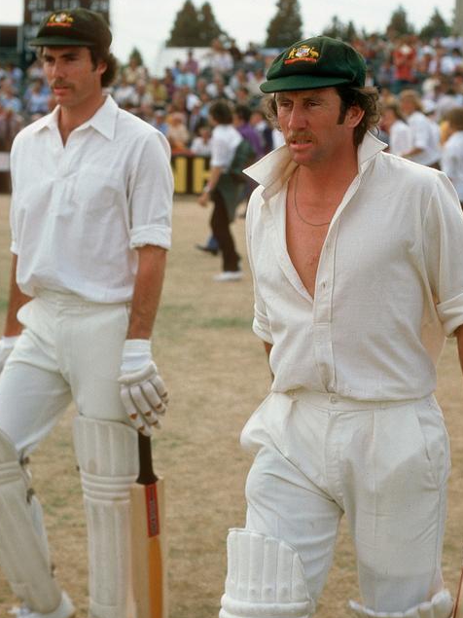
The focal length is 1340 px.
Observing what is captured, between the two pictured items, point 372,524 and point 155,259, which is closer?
point 372,524

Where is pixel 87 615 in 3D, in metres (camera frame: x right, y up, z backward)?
(-0.56, -1.19, -5.17)

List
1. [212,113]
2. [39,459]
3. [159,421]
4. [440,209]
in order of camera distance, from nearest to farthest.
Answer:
[440,209]
[159,421]
[39,459]
[212,113]

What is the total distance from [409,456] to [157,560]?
1.50m

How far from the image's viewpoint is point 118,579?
4.67m

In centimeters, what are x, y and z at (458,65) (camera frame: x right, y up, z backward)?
(545, 583, -3230)

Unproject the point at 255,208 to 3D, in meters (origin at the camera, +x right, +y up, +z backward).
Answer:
(0.07, 0.28, -3.70)

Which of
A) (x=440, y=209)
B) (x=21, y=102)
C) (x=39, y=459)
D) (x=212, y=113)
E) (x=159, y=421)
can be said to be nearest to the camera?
(x=440, y=209)

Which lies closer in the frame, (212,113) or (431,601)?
(431,601)

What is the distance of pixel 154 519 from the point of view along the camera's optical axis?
4.64 m

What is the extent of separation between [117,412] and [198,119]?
2626 cm

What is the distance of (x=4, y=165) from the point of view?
2794 centimetres

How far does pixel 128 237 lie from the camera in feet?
15.4

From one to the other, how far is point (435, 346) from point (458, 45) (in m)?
33.9

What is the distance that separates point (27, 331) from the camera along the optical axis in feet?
15.6

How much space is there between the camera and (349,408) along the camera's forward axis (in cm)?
345

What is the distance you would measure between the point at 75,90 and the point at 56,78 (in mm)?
78

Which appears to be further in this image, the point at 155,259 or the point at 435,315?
the point at 155,259

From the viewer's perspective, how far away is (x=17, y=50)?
1662 inches

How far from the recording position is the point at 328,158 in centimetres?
354

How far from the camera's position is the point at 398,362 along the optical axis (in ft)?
11.4

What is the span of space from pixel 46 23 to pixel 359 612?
2357 millimetres

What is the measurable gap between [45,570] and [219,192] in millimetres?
10526
